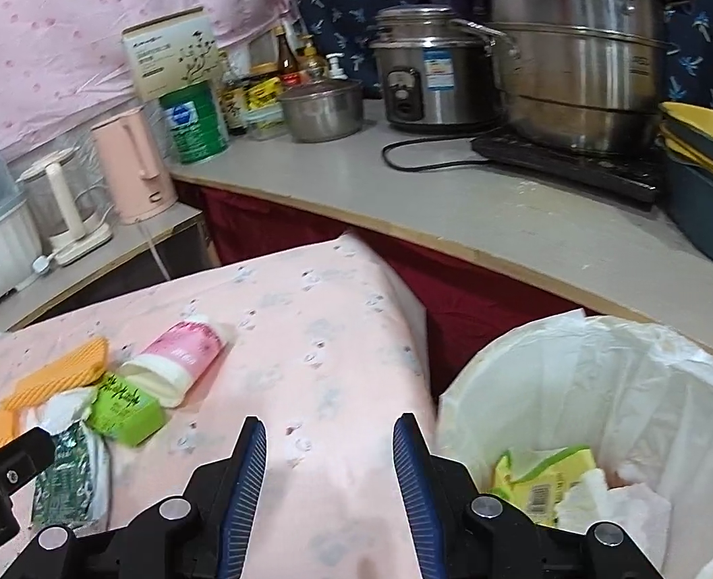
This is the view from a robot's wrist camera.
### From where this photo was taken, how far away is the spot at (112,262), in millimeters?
694 mm.

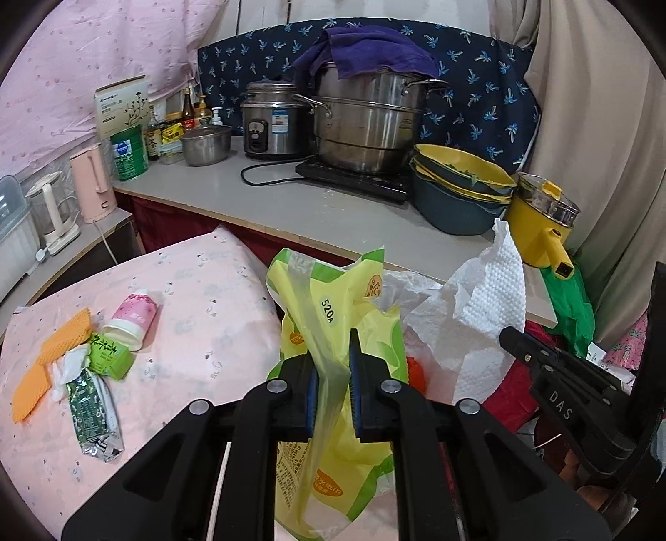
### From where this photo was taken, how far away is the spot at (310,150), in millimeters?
786 mm.

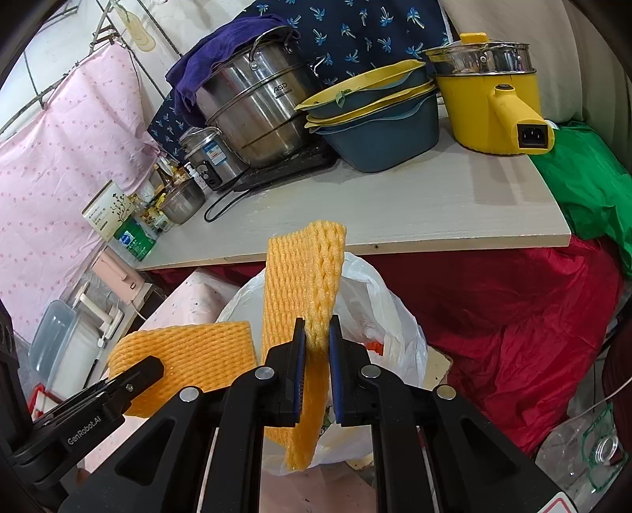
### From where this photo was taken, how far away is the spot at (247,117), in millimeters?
423 mm.

